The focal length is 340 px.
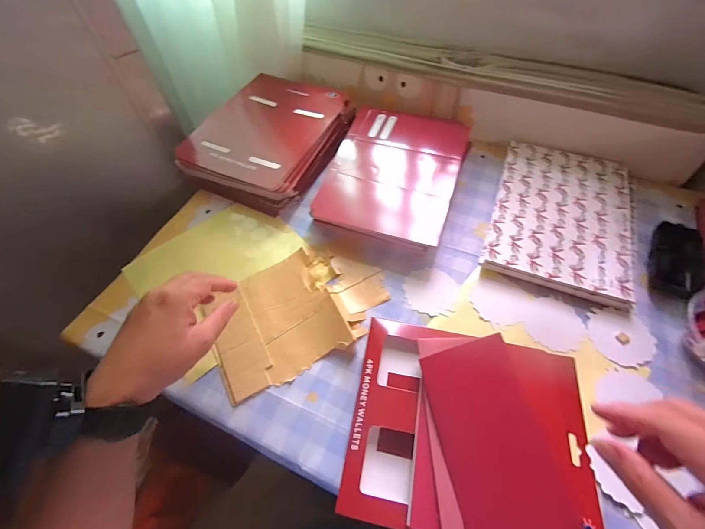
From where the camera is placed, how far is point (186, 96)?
0.831m

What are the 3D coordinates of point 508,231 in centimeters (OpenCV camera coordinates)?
(21.6, -4.5, 46.7)

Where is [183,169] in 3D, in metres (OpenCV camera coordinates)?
(-0.275, -0.155, 0.551)

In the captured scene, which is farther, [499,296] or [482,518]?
[499,296]

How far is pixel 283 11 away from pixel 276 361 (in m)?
0.563

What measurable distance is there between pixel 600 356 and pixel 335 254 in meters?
0.345

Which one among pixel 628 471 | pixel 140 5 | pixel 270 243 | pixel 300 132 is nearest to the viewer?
pixel 628 471

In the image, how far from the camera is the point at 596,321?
411mm

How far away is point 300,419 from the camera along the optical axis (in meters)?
0.362

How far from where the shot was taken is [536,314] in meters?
0.418

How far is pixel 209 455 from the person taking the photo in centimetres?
105.5

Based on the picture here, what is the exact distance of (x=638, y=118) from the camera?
50.8 cm

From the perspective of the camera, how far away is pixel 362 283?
449mm

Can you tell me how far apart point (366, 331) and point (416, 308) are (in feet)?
0.235

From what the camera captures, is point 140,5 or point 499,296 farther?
point 140,5

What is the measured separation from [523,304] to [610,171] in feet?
0.940

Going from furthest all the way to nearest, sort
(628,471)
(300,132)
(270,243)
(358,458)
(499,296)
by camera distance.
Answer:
(300,132) → (270,243) → (499,296) → (358,458) → (628,471)

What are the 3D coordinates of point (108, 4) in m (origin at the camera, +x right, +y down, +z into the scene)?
(-0.320, -0.340, 0.441)

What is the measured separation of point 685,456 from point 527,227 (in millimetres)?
328

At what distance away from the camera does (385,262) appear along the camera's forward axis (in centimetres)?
47.5

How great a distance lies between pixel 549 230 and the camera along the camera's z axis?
46.7cm

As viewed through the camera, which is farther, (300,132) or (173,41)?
(173,41)

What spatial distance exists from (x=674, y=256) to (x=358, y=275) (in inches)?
16.50
